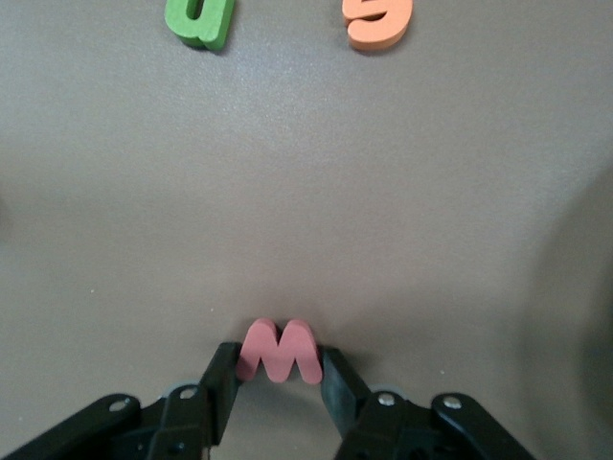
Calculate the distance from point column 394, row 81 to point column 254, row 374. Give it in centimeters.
12.8
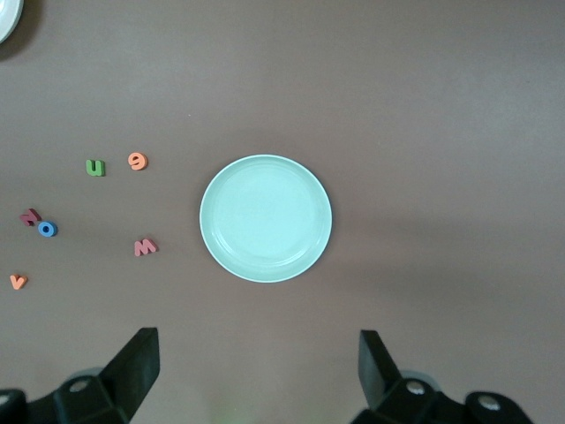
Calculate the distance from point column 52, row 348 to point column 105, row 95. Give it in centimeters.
45.6
